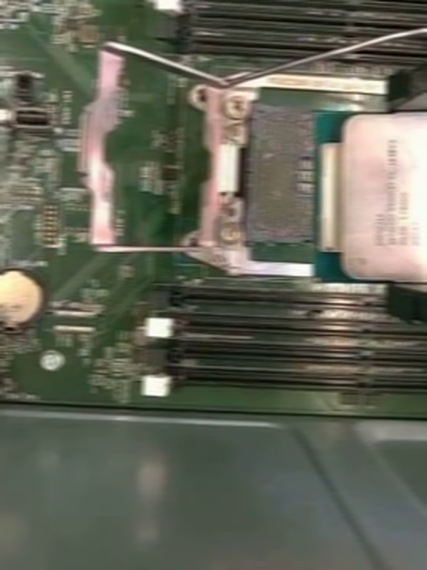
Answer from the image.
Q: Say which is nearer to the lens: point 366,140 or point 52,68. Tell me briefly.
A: Point 366,140, I think.
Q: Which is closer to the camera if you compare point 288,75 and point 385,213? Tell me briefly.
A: Point 385,213, it seems.
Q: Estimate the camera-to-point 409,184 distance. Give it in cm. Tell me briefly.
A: 15.3 cm, roughly.
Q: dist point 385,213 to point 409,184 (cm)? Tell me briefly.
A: Around 0.9 cm.
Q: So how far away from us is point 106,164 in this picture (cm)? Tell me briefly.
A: I'd say 21.0 cm.
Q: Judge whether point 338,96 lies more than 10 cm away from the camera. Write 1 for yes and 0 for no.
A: 1
